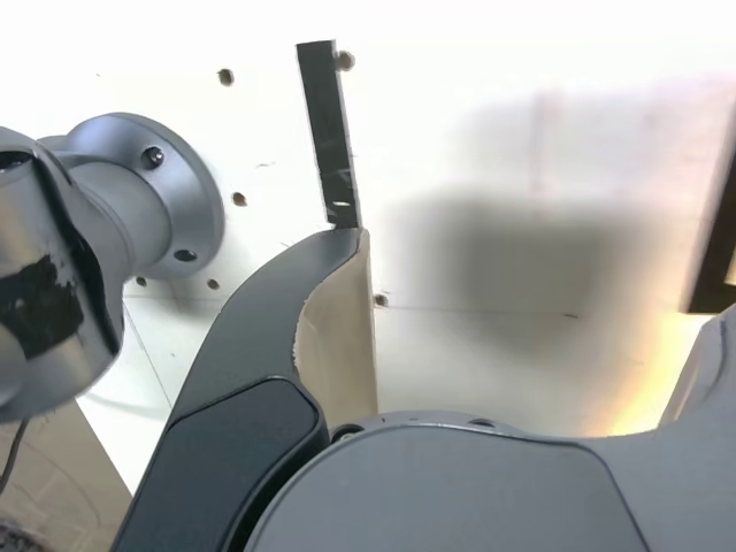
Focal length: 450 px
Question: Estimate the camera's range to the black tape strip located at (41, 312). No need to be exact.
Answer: about 19 cm

